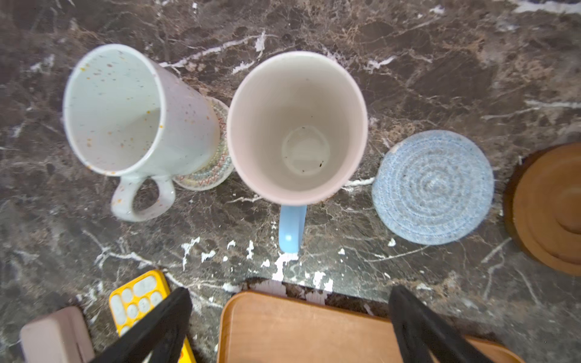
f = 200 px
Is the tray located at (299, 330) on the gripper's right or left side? Right
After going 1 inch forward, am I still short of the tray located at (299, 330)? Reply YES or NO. YES
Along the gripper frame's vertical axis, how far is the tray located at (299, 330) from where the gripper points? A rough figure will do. Down by 6 inches
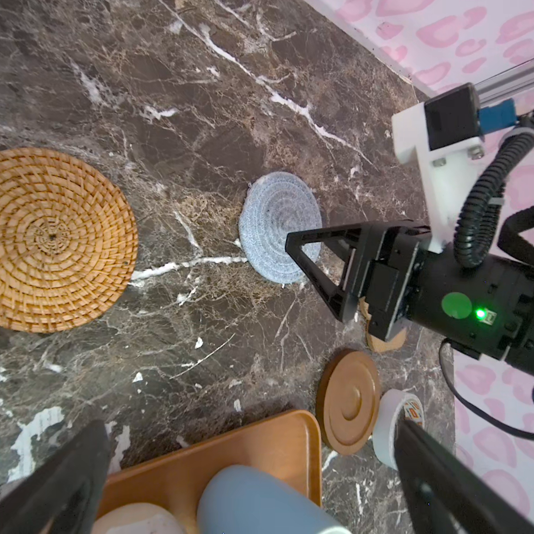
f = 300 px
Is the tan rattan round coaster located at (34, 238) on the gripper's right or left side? Left
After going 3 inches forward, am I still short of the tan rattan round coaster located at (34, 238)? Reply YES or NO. YES
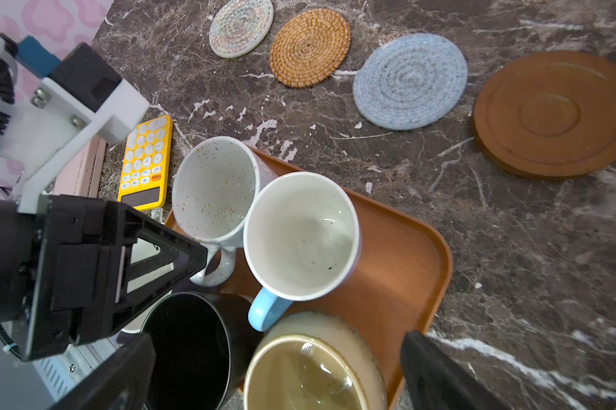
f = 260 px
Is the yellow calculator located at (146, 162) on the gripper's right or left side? Left
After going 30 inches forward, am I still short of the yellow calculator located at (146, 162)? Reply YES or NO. NO
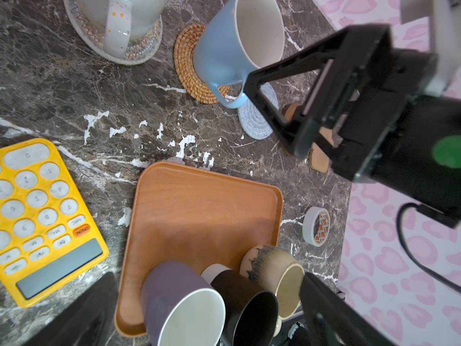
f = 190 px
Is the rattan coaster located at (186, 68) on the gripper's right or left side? Left
